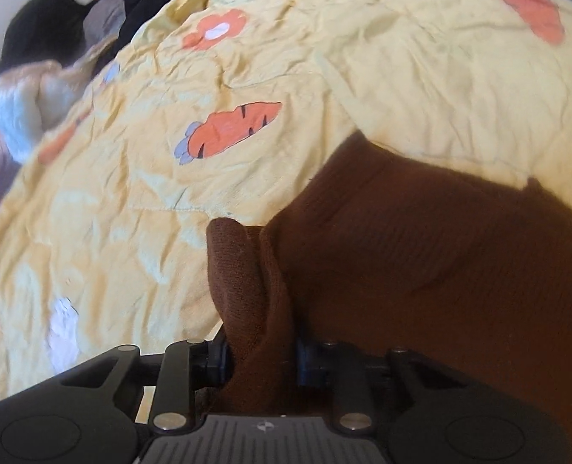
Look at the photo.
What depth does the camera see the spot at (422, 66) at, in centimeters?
It's roughly 21.7 centimeters from the lens.
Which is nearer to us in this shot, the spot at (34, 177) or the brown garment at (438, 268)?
Looks like the brown garment at (438, 268).
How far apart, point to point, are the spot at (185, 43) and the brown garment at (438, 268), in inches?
They're about 15.8 inches apart.
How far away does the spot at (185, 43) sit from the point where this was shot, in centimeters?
35.2 centimeters.
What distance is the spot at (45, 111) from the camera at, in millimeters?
Around 436 millimeters.
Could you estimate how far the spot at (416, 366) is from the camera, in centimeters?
Around 8.1 centimeters.
